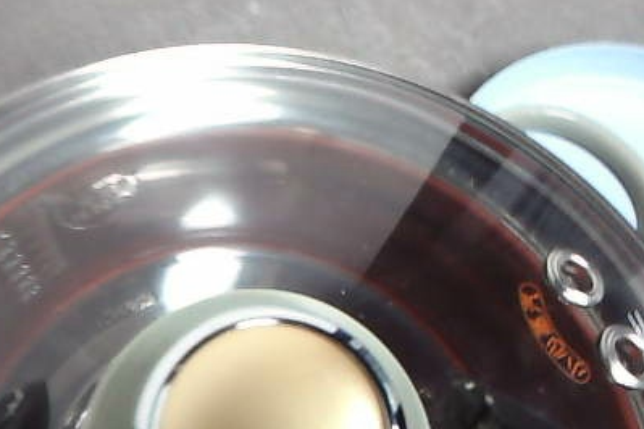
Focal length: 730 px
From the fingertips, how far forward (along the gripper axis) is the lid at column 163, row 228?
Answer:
~0.113 meters.
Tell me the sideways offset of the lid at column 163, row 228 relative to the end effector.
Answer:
Left: 0.028 meters.
